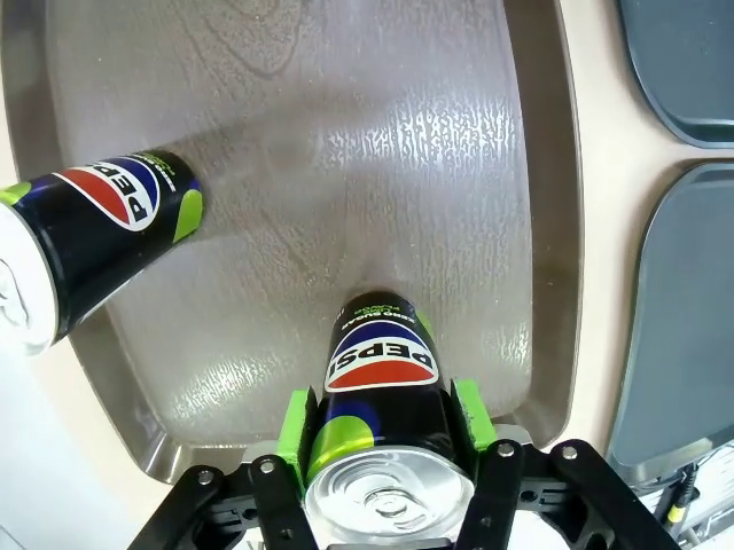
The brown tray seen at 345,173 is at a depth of 194mm.
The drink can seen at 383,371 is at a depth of 133mm.
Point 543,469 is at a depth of 93mm.
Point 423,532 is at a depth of 106mm.
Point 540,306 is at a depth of 218mm.
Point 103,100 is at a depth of 176mm.
